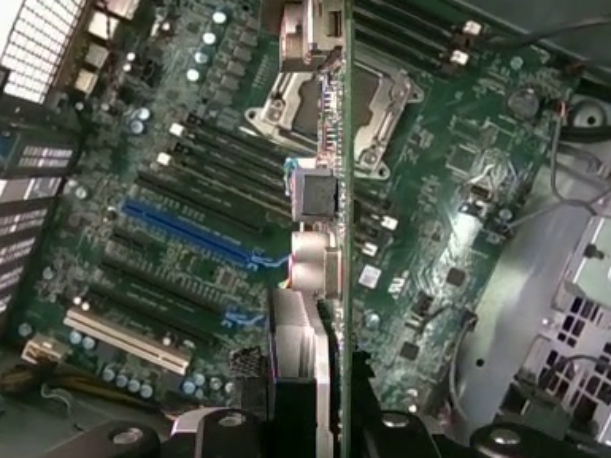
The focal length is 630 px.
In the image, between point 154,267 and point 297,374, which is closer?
point 297,374

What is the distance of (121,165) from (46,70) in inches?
3.23

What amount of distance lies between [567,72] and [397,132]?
4.67 inches

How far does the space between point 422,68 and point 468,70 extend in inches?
1.23

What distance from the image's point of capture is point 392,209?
0.41 meters

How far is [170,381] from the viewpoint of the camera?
0.42 m

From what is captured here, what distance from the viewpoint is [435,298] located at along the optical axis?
0.43m

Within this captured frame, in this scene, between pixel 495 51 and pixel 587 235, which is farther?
pixel 495 51

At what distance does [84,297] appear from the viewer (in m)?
0.41

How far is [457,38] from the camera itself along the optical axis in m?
0.40

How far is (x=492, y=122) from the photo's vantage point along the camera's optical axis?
0.42m

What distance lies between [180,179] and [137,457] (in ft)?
1.06

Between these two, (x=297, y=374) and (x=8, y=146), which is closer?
(x=297, y=374)

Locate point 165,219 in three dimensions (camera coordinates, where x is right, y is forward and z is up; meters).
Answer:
(-0.092, 0.405, 0.006)

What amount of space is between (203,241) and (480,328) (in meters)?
0.20

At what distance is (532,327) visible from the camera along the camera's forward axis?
453 mm

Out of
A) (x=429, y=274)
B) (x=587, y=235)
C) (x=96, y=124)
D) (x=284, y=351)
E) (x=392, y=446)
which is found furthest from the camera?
(x=429, y=274)

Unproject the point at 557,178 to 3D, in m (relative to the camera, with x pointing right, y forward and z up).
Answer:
(0.174, 0.441, 0.036)

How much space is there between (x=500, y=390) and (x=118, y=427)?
396mm

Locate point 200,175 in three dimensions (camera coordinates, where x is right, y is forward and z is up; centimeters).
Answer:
(-7.0, 41.0, 3.6)

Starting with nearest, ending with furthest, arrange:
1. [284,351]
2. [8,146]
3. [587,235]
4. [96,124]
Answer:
[284,351] → [8,146] → [587,235] → [96,124]

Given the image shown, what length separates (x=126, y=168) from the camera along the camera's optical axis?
1.338 feet

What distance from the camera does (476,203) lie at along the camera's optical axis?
0.43 meters
